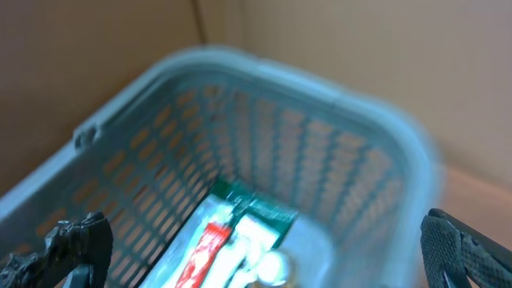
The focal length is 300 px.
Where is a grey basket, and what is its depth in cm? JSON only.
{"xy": [222, 114], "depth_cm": 38.5}
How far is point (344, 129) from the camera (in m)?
0.307
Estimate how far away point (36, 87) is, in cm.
30.7
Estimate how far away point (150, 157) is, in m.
0.345
